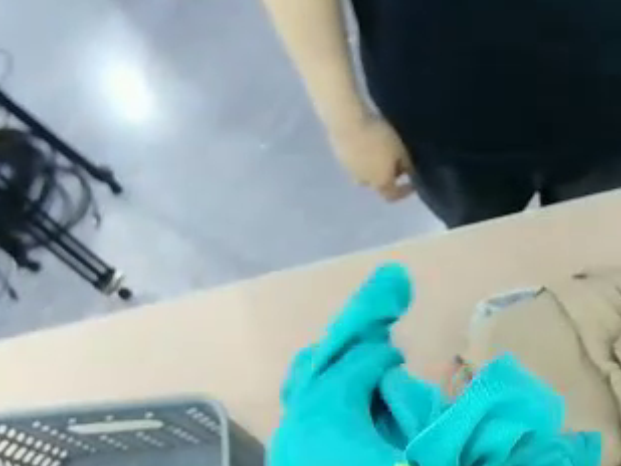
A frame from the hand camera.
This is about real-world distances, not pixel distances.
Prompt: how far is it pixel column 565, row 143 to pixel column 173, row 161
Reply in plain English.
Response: Straight-line distance, pixel column 565, row 143 to pixel column 173, row 161: 1.342 metres.

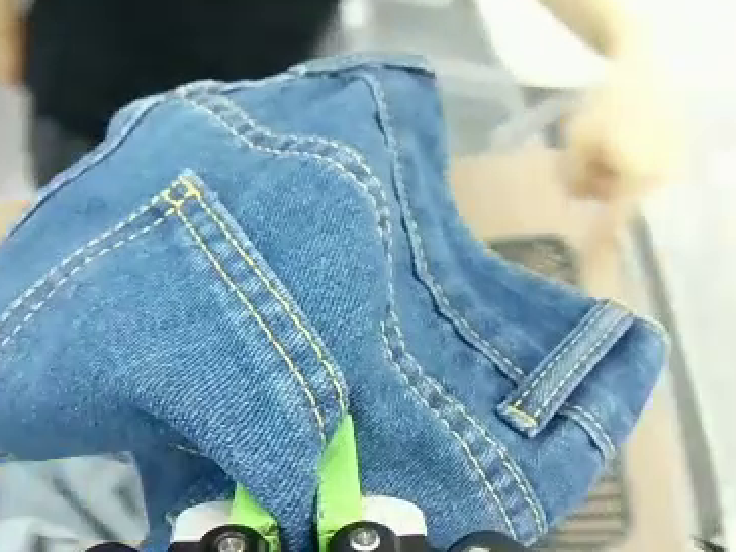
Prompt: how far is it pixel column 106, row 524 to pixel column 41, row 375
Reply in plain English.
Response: Straight-line distance, pixel column 106, row 524 to pixel column 41, row 375: 0.463 metres.

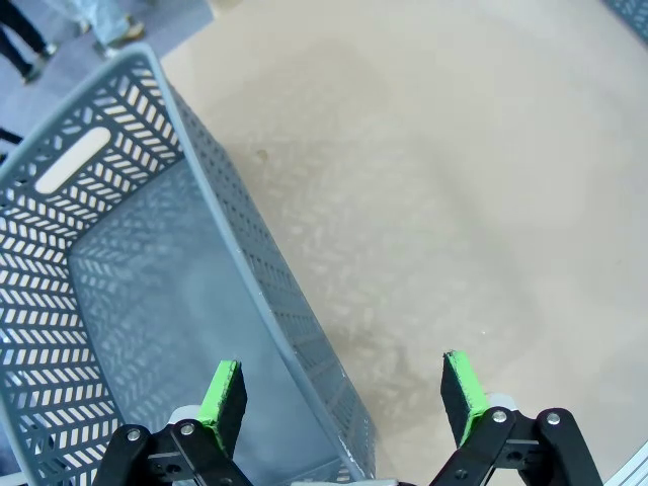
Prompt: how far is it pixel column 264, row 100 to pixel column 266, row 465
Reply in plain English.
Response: Straight-line distance, pixel column 264, row 100 to pixel column 266, row 465: 0.304 metres.

